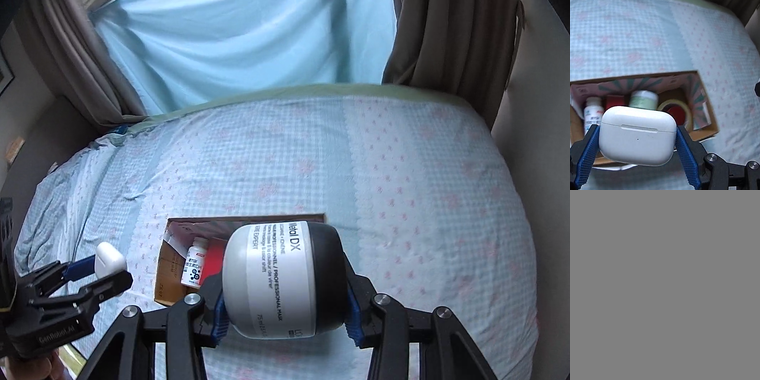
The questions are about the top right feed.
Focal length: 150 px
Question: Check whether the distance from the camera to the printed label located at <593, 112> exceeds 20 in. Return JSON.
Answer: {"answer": false}

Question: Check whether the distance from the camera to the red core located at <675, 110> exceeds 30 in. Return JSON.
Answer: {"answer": false}

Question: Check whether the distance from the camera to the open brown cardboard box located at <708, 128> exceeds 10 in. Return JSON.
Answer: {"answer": true}

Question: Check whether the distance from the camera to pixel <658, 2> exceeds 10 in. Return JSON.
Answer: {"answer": true}

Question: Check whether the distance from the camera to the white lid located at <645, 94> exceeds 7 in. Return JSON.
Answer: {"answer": true}

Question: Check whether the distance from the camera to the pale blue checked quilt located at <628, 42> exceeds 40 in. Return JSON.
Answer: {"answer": false}

